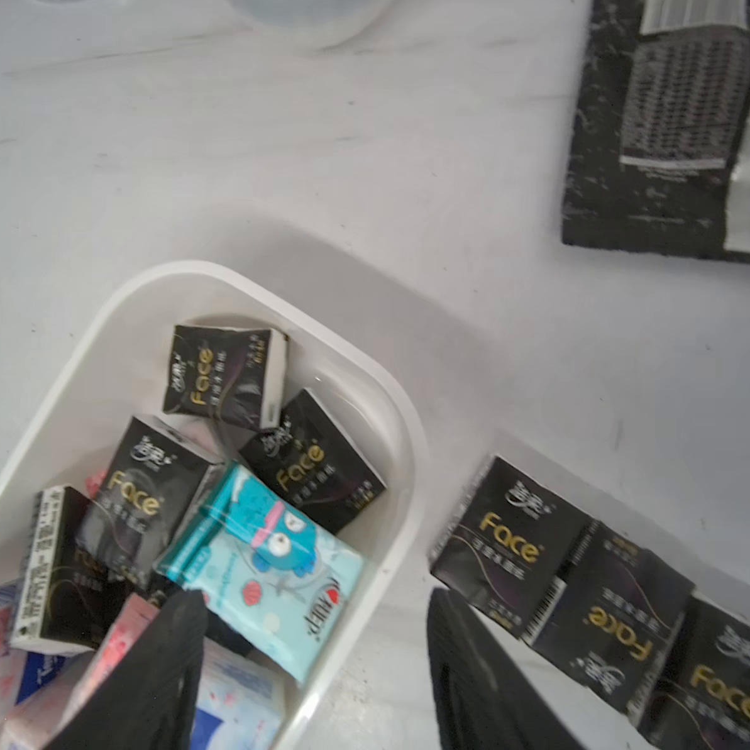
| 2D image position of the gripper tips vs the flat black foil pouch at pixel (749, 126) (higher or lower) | lower |
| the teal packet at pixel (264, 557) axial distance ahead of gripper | 0.062 meters |
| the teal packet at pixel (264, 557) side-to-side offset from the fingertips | 0.024 meters left |
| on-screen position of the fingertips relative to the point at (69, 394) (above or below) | below |
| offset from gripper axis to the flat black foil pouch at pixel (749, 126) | 0.208 meters right / 0.097 meters up |
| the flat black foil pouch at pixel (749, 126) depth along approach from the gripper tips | 0.173 meters |
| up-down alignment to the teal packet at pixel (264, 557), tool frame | 0.054 meters down |
